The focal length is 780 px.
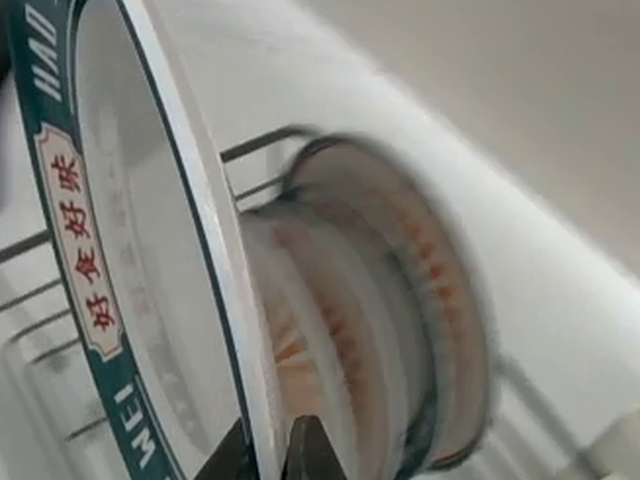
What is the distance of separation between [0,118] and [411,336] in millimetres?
206

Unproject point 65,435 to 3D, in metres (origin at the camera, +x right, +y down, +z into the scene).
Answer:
(-0.167, 0.128, 0.493)

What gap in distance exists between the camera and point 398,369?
1.157 feet

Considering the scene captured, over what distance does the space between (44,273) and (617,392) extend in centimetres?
41.8

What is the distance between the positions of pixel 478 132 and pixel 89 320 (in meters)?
0.453

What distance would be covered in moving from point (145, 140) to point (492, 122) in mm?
467

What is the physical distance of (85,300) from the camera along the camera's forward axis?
0.833 feet

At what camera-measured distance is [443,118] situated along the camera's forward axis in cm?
66.7

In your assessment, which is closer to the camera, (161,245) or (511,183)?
(161,245)

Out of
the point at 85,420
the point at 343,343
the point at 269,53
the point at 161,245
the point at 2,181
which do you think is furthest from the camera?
the point at 269,53

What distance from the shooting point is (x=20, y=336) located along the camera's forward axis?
1.749 ft

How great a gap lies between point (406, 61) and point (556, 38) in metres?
0.162

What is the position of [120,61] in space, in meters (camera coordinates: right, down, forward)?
(-0.048, -0.042, 0.190)

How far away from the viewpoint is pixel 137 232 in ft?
0.732

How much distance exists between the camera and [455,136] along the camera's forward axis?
659 millimetres

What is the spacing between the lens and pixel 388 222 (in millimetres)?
376

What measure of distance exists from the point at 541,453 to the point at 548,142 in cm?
23.0

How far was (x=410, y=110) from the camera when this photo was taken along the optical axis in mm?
672

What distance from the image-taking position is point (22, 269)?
22.26 inches

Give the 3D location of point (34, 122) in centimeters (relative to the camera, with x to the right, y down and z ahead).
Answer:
(-8.6, -3.5, 23.8)

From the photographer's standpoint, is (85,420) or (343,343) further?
(85,420)

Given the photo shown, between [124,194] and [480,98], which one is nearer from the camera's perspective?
[124,194]

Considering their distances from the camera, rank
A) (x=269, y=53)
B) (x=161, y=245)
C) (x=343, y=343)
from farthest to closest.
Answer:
(x=269, y=53)
(x=343, y=343)
(x=161, y=245)
